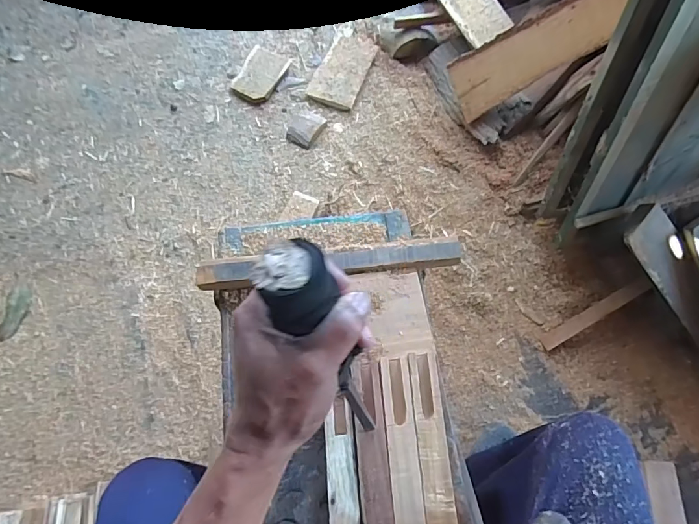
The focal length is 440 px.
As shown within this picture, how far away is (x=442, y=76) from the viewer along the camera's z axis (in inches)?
50.10

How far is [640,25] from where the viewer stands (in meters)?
0.661

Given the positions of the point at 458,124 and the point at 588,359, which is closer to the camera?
the point at 588,359

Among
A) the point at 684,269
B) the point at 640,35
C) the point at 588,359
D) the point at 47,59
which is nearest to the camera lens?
the point at 640,35

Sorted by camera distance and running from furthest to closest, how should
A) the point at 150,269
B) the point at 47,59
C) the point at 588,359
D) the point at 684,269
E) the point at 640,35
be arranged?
the point at 47,59
the point at 150,269
the point at 588,359
the point at 684,269
the point at 640,35

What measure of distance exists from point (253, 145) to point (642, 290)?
1.045 meters

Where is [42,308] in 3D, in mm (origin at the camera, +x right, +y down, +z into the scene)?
(-723, 110, 1106)

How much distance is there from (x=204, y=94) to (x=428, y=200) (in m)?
0.714

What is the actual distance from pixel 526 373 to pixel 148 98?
125.9cm

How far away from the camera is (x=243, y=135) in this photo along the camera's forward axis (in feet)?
4.123

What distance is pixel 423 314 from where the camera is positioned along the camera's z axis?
1.737ft

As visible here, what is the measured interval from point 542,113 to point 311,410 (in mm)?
1113

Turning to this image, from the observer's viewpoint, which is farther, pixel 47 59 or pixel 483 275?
pixel 47 59

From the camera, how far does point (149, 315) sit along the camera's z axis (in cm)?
108.0

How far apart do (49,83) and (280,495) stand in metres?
1.399

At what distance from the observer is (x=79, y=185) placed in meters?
1.217

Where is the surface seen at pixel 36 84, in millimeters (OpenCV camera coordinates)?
(-899, -512, 1347)

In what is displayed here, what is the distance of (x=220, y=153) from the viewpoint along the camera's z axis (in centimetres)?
123.8

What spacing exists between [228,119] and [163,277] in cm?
48.3

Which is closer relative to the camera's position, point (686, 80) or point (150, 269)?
point (686, 80)

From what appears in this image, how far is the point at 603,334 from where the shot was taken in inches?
40.70

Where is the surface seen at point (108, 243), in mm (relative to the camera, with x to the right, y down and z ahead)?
(-597, -46, 1149)

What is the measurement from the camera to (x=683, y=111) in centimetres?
75.8
